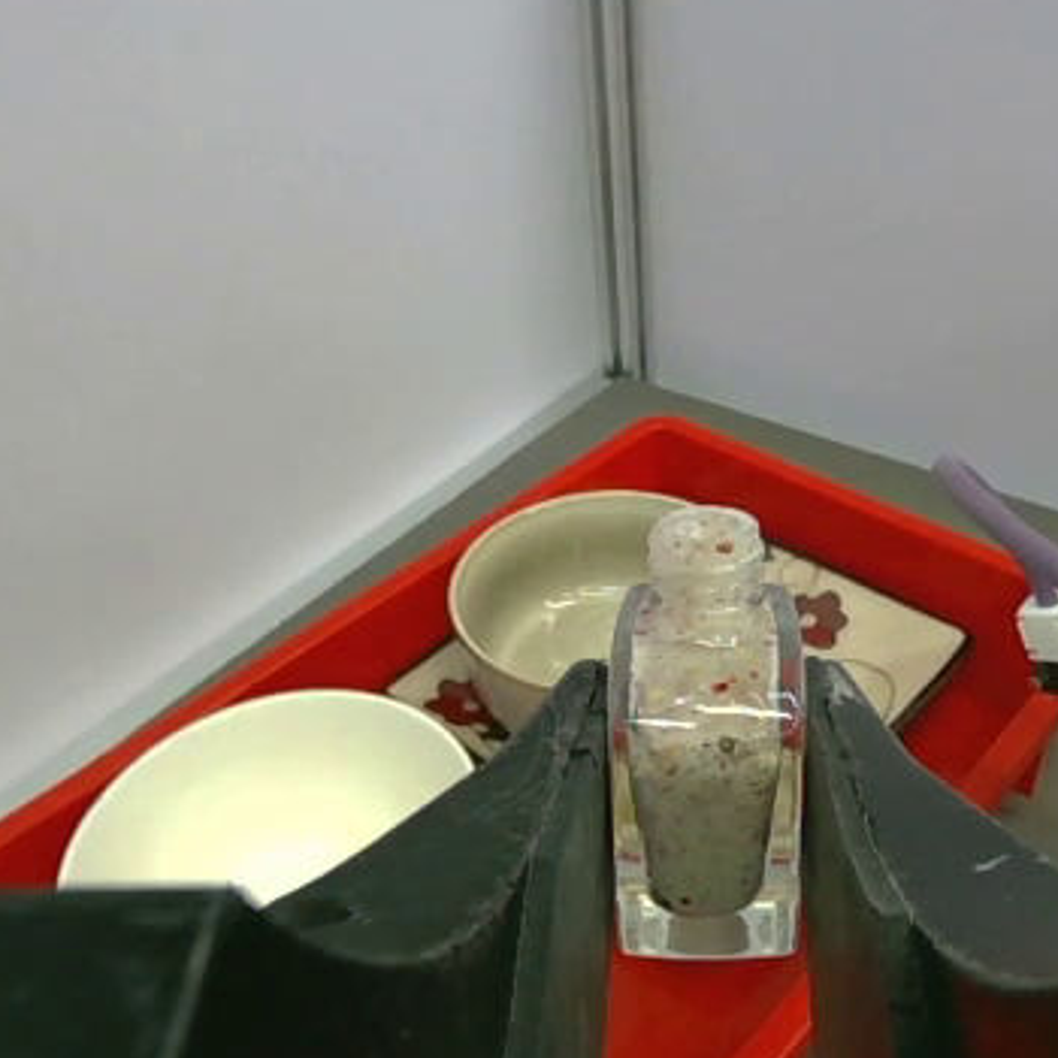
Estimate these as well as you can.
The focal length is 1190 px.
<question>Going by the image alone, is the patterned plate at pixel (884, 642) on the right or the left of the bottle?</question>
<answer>right</answer>
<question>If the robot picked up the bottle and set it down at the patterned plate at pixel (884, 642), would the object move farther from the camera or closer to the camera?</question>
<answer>farther</answer>
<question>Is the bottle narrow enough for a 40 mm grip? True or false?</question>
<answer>true</answer>
